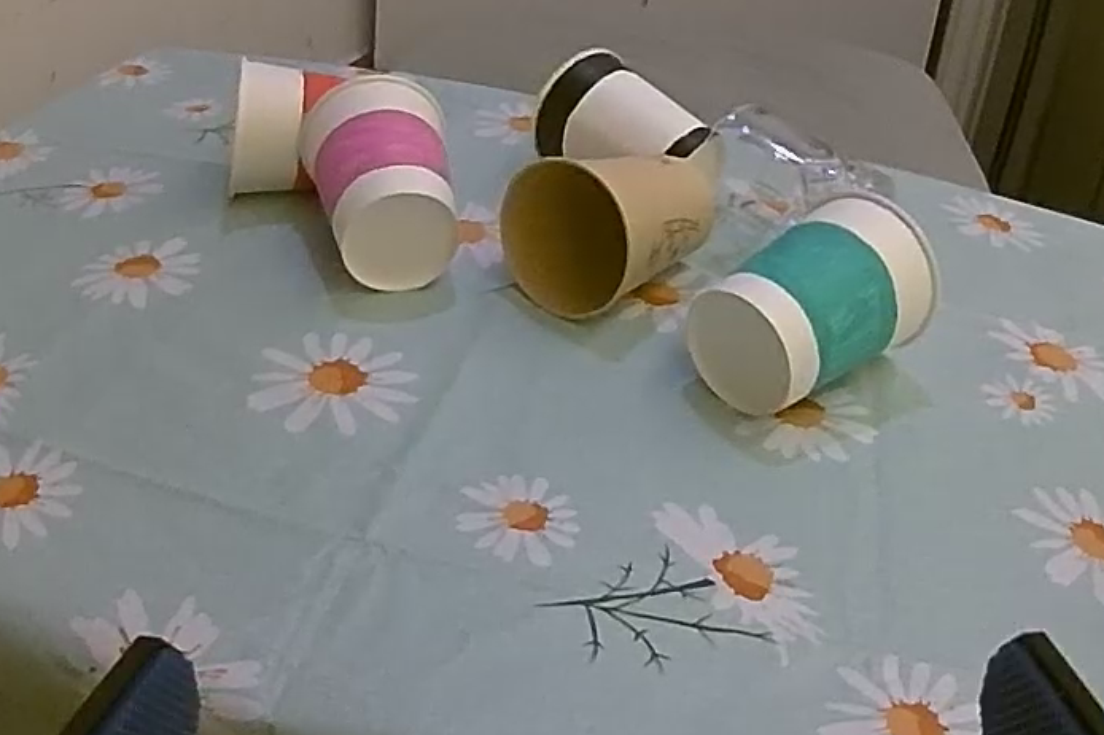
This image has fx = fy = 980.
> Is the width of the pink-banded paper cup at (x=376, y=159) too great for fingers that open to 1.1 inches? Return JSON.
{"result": true}
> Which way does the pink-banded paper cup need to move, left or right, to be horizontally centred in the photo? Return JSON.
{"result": "right"}
